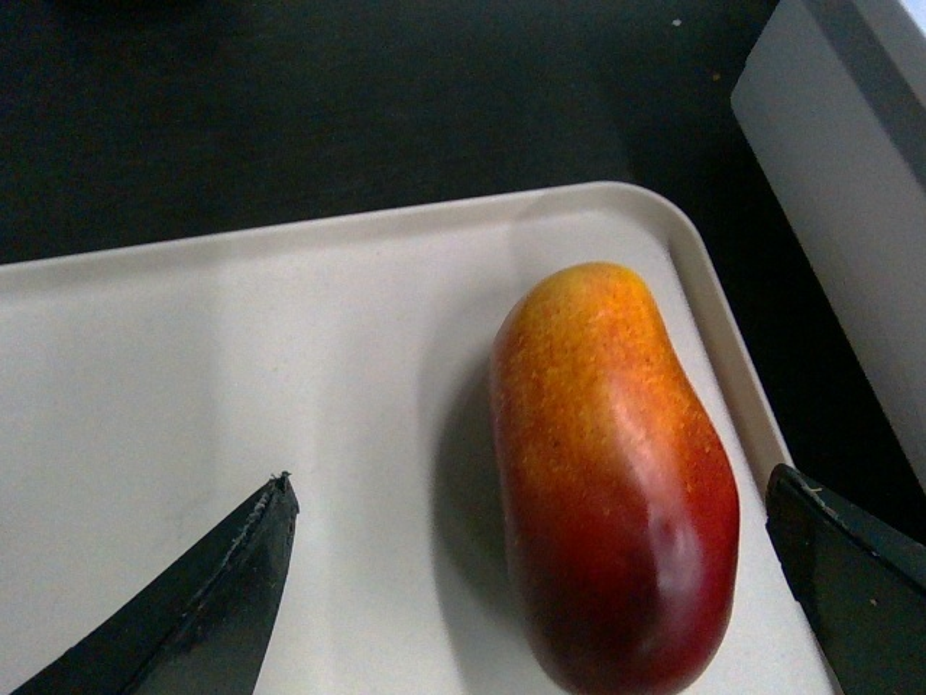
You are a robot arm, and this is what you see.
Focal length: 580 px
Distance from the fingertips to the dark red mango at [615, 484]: 39 millimeters.
